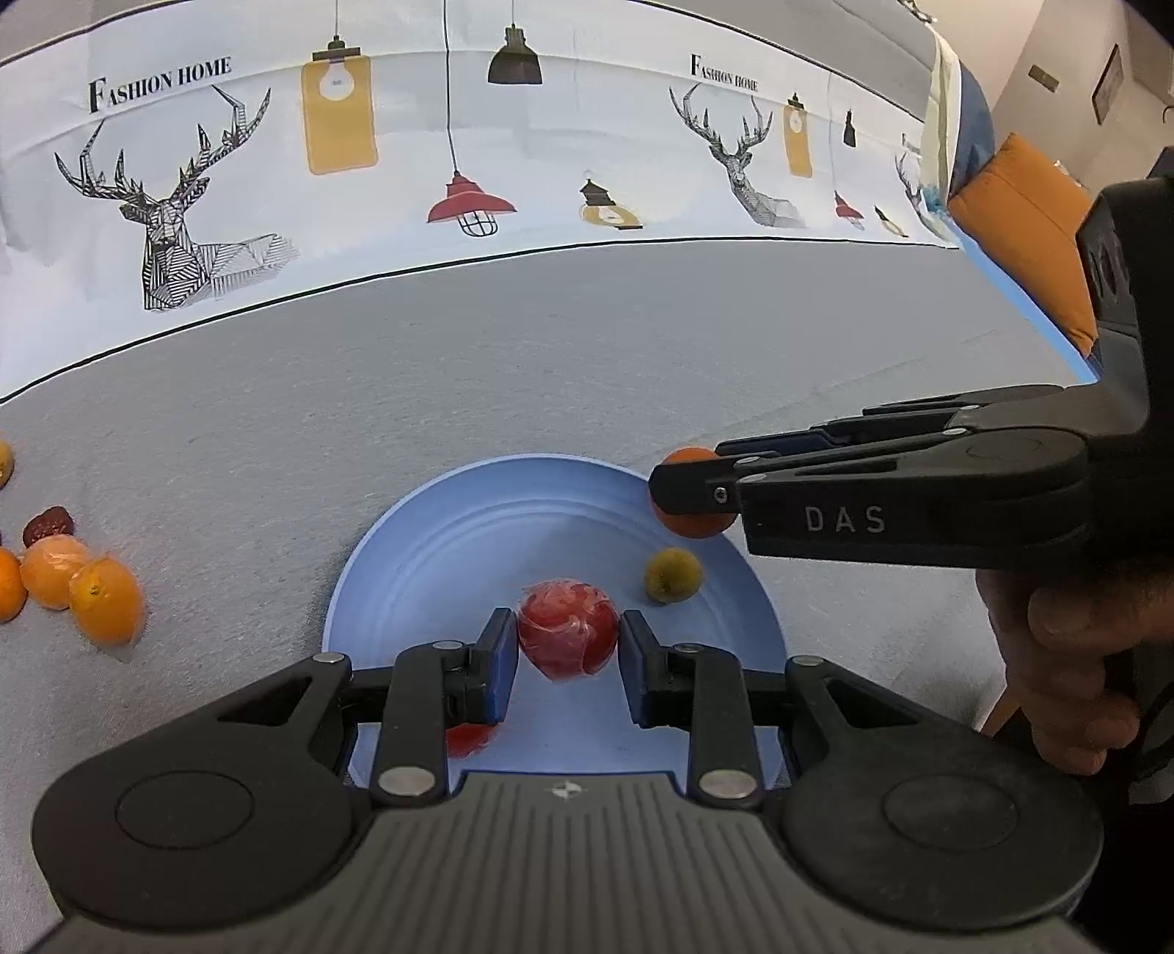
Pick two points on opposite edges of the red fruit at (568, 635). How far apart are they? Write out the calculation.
Real size ≈ 2.8 cm
Edge pixels: (563, 579), (573, 678)
Apparent size = √((573 − 563)² + (678 − 579)²) = 100 px
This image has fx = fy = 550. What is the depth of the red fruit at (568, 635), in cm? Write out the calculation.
Distance from the camera = focal length × real size ÷ apparent size = 550 × 2.8 ÷ 100 = 15.4 cm
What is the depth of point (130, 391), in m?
0.250
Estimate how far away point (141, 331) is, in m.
0.277
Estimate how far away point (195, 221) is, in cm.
31.2
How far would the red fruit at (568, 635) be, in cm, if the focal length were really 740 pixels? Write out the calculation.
Distance from the camera = focal length × real size ÷ apparent size = 740 × 2.8 ÷ 100 = 20.7 cm
